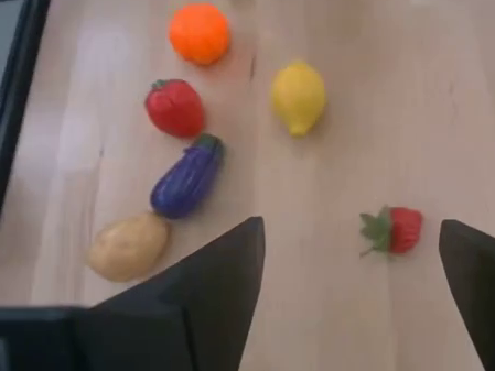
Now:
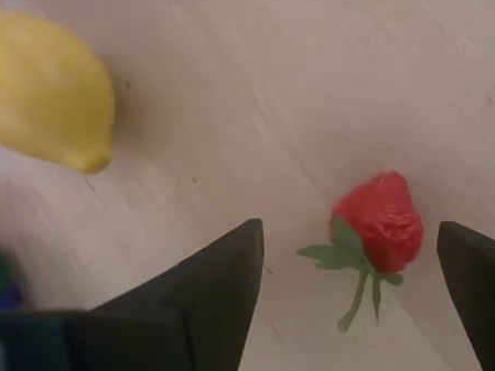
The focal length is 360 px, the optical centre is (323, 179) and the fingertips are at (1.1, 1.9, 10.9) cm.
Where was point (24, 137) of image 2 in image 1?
[286, 111]
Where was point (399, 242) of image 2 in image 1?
[407, 239]
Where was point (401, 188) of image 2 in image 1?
[418, 220]
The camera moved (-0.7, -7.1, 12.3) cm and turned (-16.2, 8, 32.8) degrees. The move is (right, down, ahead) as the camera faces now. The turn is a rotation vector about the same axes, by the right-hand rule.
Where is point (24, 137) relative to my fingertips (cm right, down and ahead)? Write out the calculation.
Match in image 1: (286, 111)
Lens distortion: small
With the camera's turn undone = (286, 111) rotated by (16.2, -8, -32.8) degrees = (165, 50)
Parallax in x = 165 − 24 = 141 px
Pixels from centre = 165 − 323 = -158 px
Depth = (focal length × move right − pixels from centre × move ahead) / parallax = (360 × (-0.7) − (-158) × 12.3) / 141 = (-252 − (-1943.4)) / 141 = 1691.4 / 141 = 12.0 cm
Right of the camera = (x − centre x) × depth / focal length = (24 − 323) × 12.0 / 360 = -10.0 cm
Down from the camera = (y − centre y) × depth / focal length = (137 − 179) × 12.0 / 360 = -1.4 cm
From the fingertips = (right, down, depth) − fingertips = (-10.0, -1.4, 12.0) − (1.1, 1.9, 10.9) = (-11.1, -3.3, 1.1) cm
Between the fingers? no
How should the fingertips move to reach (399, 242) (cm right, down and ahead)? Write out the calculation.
Match in image 1: (407, 239)
Lens distortion: small
With the camera's turn undone = (407, 239) rotated by (16.2, -8, -32.8) degrees = (348, 101)
Parallax in y = 101 − 242 = -141 px
Pixels from centre = 101 − 179 = -78 px
Depth = (focal length × move down − pixels from centre × move ahead) / parallax = (360 × (-7.1) − (-78) × 12.3) / (-141) = (-2556 − (-959.4)) / (-141) = -1596.6 / (-141) = 11.3 cm
Right of the camera = (x − centre x) × depth / focal length = (399 − 323) × 11.3 / 360 = 2.4 cm
Down from the camera = (y − centre y) × depth / focal length = (242 − 179) × 11.3 / 360 = 2.0 cm
From the fingertips = (right, down, depth) − fingertips = (2.4, 2.0, 11.3) − (1.1, 1.9, 10.9) = (1.3, 0.1, 0.4) cm
Between the fingers? yes
